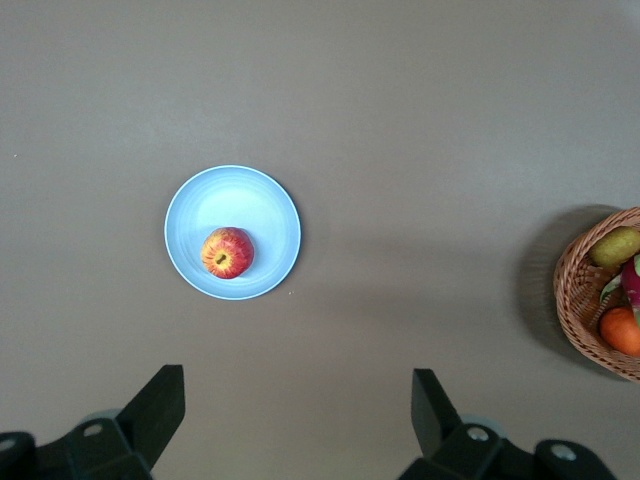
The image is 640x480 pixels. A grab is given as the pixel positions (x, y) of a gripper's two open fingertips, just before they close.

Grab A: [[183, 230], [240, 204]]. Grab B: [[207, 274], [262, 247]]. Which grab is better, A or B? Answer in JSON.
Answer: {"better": "B", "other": "misses"}

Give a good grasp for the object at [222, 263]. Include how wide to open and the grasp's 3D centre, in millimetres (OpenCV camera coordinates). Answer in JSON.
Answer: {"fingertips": [[210, 225], [248, 275]], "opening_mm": 90, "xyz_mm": [-135, 10, 560]}

